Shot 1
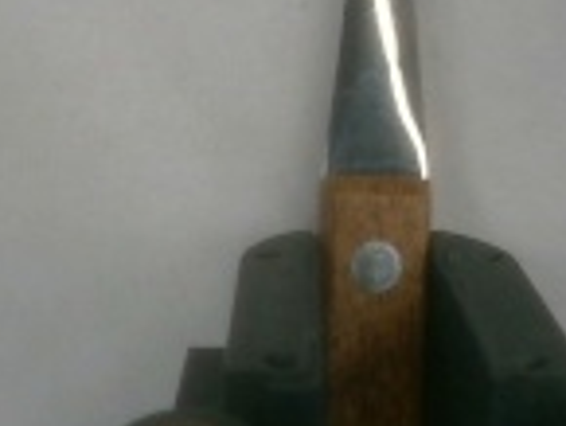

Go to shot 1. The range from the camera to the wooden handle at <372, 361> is 0.084 m.
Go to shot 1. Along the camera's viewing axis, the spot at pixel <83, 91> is 0.116 m out.
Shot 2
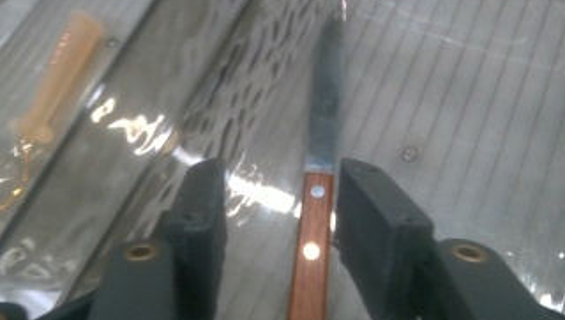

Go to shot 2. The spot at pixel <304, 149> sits 0.195 m from the camera.
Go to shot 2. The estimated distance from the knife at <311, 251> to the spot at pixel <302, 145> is 0.055 m.
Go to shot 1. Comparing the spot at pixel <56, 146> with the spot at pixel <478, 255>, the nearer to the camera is the spot at pixel <478, 255>.
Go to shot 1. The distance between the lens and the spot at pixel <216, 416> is 0.069 m.
